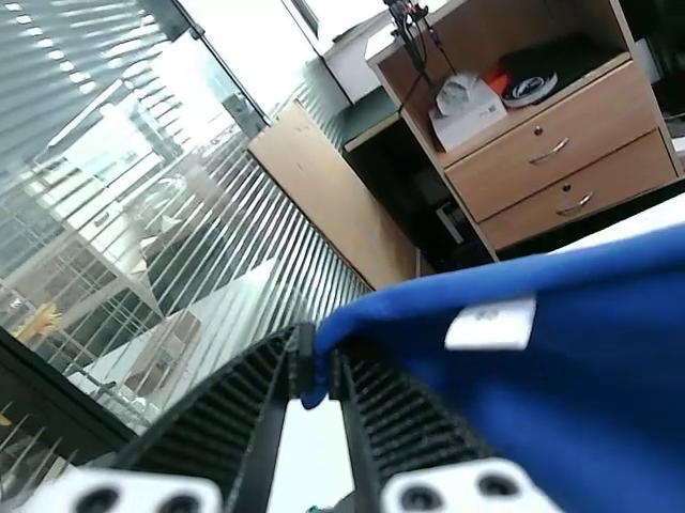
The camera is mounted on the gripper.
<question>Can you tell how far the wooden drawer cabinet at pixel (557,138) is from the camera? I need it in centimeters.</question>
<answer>The wooden drawer cabinet at pixel (557,138) sits about 157.9 cm away.</answer>
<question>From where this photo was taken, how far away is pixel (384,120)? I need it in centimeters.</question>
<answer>Maybe 195.8 cm.</answer>
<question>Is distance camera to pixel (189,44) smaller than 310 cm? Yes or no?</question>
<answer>Yes.</answer>
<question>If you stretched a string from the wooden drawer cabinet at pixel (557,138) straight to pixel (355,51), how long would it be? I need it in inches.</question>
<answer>It's about 54.0 in.</answer>
